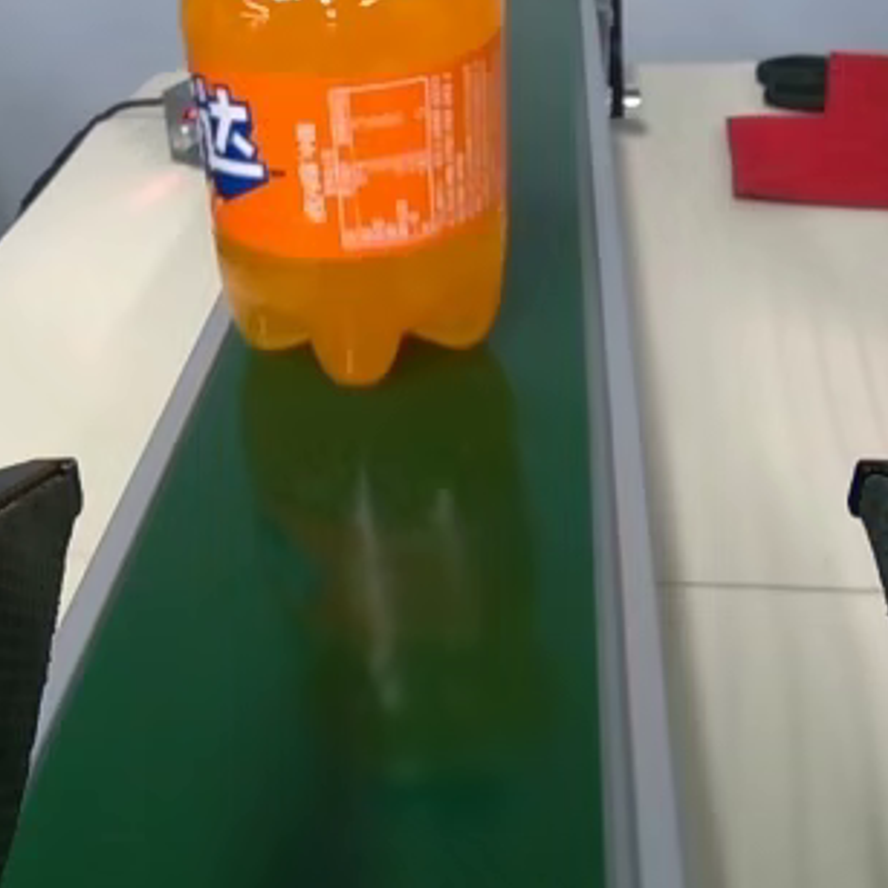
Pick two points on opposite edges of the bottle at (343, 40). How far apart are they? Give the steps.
Real span ≈ 6.3 cm
Opposite edges: (186, 52), (500, 30)
Span in pixels = √((500 − 186)² + (52 − 30)²) = 315 px
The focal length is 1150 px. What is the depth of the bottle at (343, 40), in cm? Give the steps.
Depth = focal length × real span / span in pixels = 1150 × 6.3 / 315 = 23.0 cm
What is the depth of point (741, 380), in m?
0.36
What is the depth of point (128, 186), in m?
0.54
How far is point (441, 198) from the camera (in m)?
0.23
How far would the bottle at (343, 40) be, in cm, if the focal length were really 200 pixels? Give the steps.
Depth = focal length × real span / span in pixels = 200 × 6.3 / 315 = 4.0 cm
